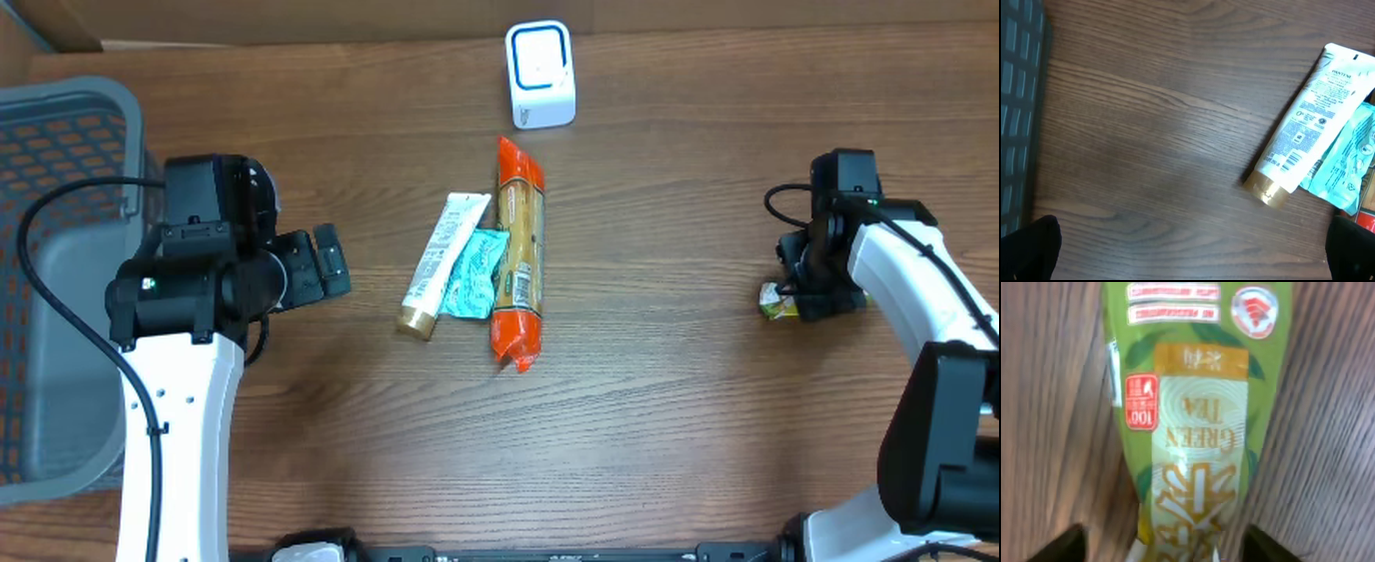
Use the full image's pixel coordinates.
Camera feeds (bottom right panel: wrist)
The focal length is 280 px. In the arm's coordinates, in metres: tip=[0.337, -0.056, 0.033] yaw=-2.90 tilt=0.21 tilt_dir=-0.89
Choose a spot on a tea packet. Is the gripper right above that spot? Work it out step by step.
Tea packet: at (1186, 455)
Going straight down, the gripper lands at: (1162, 539)
Offset right in the picture ~ 0.007 m
Offset up in the picture ~ 0.033 m
Picture right, in the arm's axes = (cos(yaw), sin(yaw)) = (cos(-2.90), sin(-2.90)) = (-0.971, -0.239)
Picture up, in the arm's axes = (-sin(yaw), cos(yaw)) = (0.239, -0.971)
Move = offset right * picture right + offset up * picture up = 0.007 * (-0.971, -0.239) + 0.033 * (0.239, -0.971) = (0.001, -0.034) m
Target = tip + move = (0.337, -0.056) + (0.001, -0.034) = (0.338, -0.090) m
Length of the move = sqrt(0.001**2 + (-0.034)**2) = 0.034 m
Lined up (within 0.02 m)? 0.034 >= 0.02, so no
